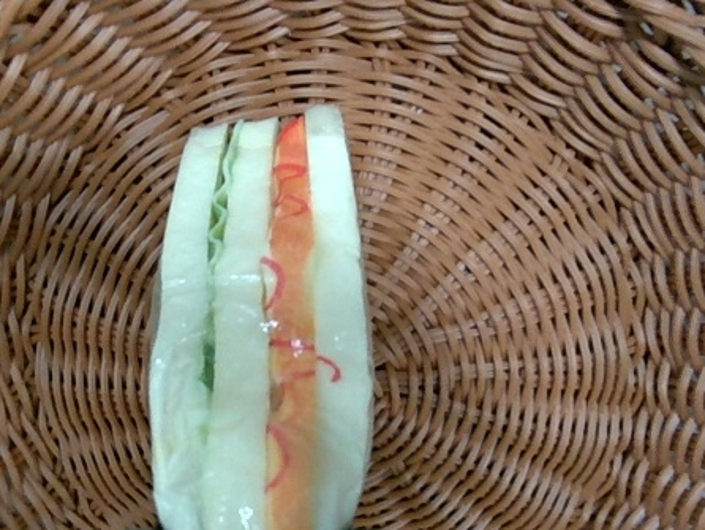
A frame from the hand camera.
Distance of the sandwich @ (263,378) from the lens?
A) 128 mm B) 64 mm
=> A)
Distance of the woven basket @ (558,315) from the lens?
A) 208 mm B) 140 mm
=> A)
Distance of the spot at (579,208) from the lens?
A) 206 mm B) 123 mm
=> A)
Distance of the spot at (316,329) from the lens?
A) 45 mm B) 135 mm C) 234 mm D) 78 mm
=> B)
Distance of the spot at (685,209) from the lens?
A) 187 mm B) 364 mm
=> A)
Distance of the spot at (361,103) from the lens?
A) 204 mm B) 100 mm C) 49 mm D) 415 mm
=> A)
